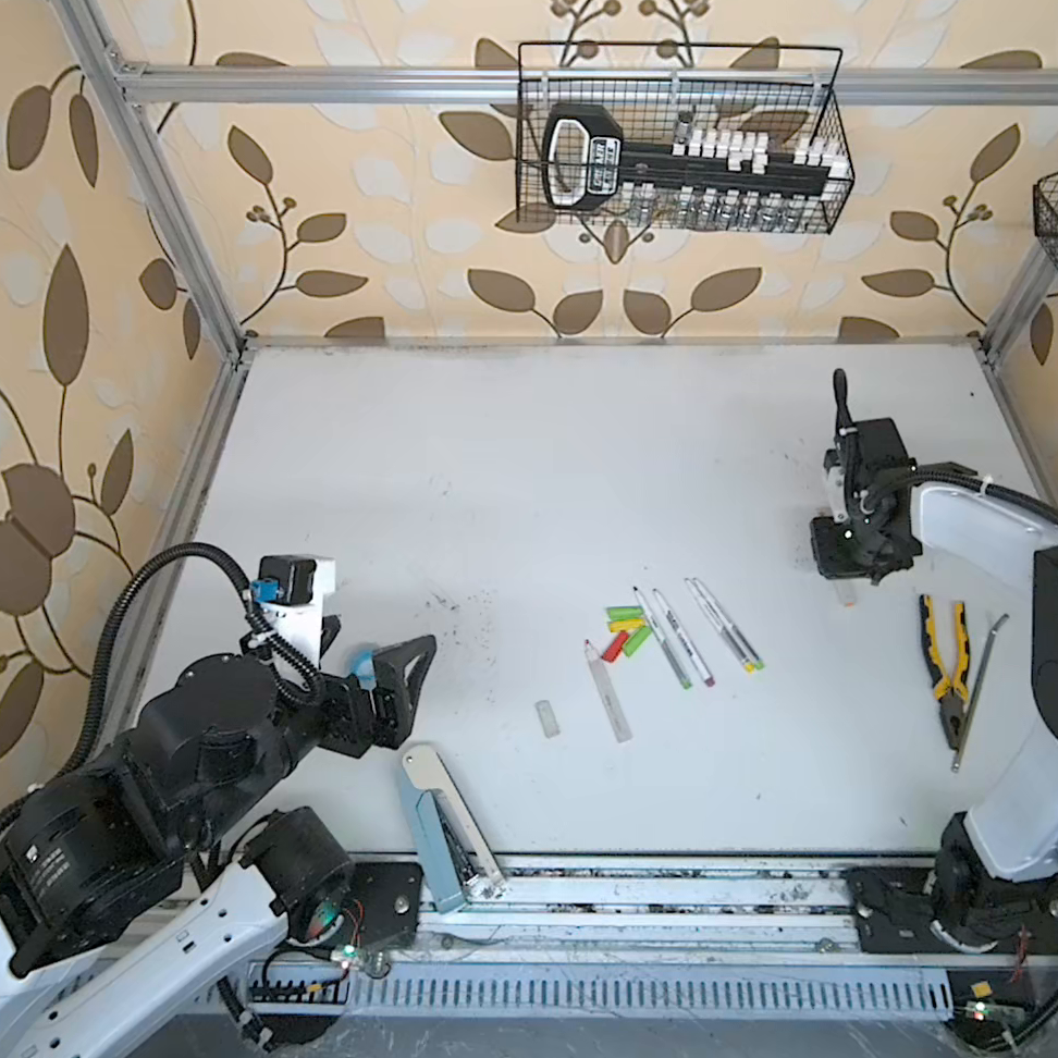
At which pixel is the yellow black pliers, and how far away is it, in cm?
(955, 690), 86.7 cm
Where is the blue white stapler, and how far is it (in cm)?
(460, 868), 75.5 cm
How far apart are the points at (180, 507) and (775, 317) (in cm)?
91.5
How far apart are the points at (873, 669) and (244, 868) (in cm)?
66.9
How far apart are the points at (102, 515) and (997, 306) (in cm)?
127.1
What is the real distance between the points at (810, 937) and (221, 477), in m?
0.883
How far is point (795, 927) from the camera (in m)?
0.741
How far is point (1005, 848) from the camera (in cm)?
62.3
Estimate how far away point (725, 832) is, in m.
0.802
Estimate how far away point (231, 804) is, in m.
0.487
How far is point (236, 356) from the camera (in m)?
1.275
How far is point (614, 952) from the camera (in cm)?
73.0
